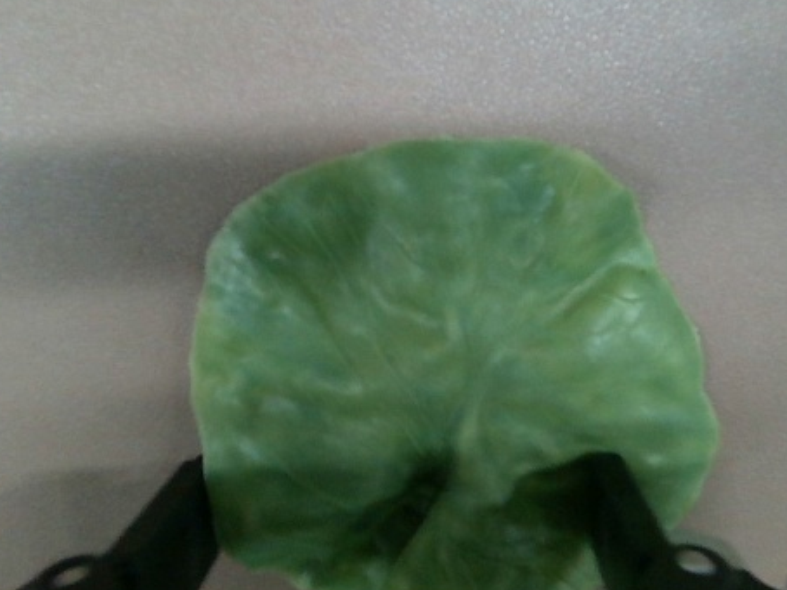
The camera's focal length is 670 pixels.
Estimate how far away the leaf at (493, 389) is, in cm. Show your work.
Actual size: about 9.5 cm
Edge pixels: (191, 389), (704, 389)
Size in the image = 704 - 191 = 513 px
Distance from the camera = focal length * actual size / size in the image = 670 * 9.5 / 513 = 12.4 cm
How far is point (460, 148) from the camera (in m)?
0.12
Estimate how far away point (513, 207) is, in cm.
11.7
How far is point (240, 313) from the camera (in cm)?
12.0
